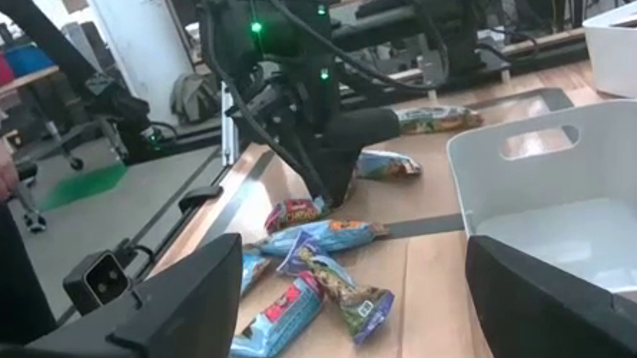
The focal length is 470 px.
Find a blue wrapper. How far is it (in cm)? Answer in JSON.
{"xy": [279, 324], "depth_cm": 32.2}
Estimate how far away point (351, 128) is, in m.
0.421
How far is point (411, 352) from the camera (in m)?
0.293
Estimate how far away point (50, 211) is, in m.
3.328
